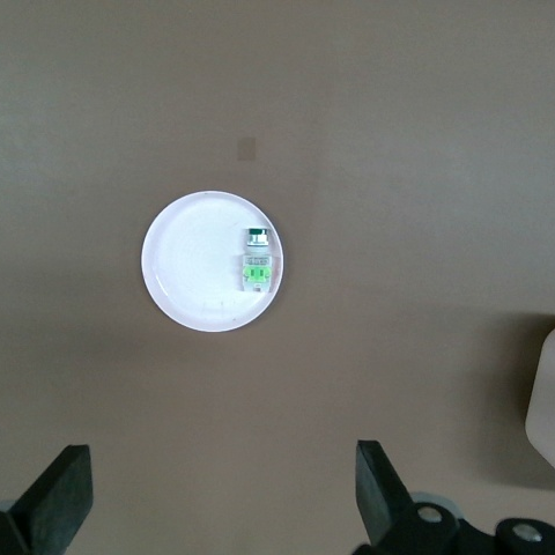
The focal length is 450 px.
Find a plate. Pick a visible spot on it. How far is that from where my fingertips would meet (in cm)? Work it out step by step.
Where the fingertips would meet: at (226, 452), depth ≈ 16.4 cm
Plate: at (194, 271), depth ≈ 60.2 cm
Ahead = object depth − fingertip depth = 60.2 − 16.4 = 43.8 cm
Right of the fingertips ≈ -7.0 cm
Down from the fingertips ≈ -7.8 cm
Total distance = √(ahead² + right² + down²) = √(43.8² + (-7.0)² + (-7.8)²) = 45.0 cm
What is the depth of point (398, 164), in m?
0.579
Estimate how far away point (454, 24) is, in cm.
55.2
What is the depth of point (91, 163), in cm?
57.9
